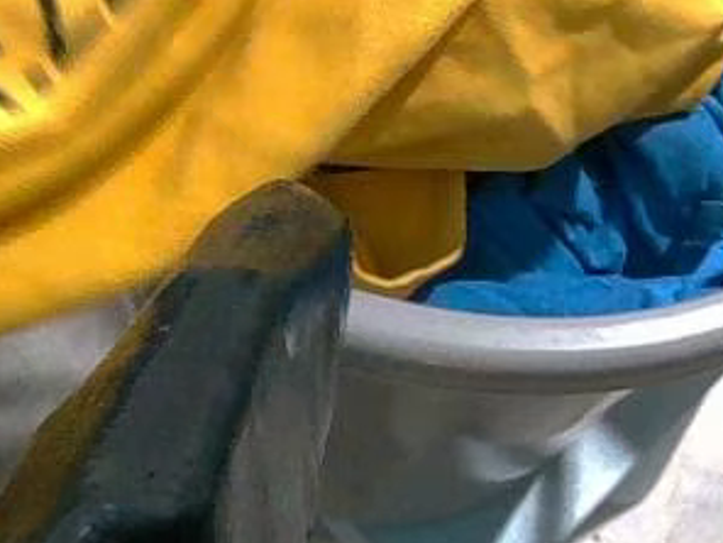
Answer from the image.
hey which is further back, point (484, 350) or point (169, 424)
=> point (484, 350)
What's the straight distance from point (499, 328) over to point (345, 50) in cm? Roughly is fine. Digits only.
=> 8
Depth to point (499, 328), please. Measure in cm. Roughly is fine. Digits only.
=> 21
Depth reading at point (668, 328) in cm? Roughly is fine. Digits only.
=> 22
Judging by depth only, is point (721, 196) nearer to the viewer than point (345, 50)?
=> no
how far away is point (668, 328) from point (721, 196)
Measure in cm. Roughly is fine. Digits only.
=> 10
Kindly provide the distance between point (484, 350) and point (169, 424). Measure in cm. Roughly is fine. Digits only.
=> 15
